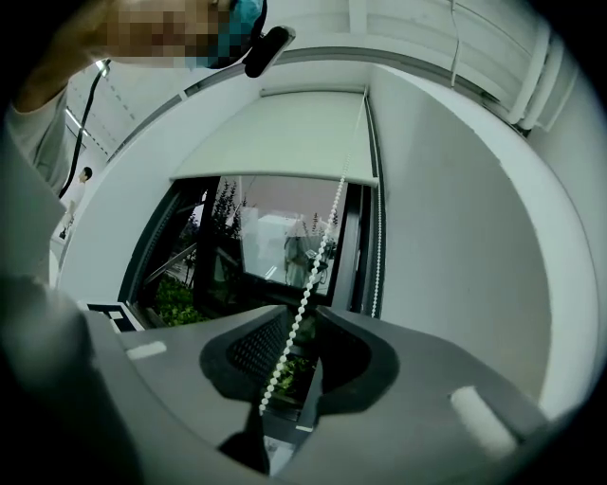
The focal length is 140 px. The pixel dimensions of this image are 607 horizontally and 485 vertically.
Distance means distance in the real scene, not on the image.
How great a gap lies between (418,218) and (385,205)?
0.496ft

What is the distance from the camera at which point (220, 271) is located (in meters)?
0.603

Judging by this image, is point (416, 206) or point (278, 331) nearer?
point (278, 331)

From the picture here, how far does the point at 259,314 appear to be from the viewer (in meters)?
0.084

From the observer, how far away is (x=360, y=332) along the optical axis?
0.208ft

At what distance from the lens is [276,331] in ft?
0.298

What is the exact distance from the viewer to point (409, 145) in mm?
185

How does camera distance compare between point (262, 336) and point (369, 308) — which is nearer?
point (262, 336)

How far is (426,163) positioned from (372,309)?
0.232 metres

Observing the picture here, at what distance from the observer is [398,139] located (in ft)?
0.755

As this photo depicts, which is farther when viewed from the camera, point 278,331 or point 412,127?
point 412,127

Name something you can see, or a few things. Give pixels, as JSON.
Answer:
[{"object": "roller blind", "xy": [276, 133]}, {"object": "window", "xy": [270, 247]}, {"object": "white wall", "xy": [454, 237]}]

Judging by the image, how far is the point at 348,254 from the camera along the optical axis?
29.6 centimetres

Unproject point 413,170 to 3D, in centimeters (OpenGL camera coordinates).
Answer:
(16.4, 10.4, -17.6)

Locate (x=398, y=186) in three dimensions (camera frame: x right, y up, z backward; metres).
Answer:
(0.173, 0.099, -0.230)

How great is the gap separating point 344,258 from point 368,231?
0.243 ft

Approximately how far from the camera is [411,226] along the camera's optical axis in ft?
0.566

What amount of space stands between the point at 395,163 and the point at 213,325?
0.368m
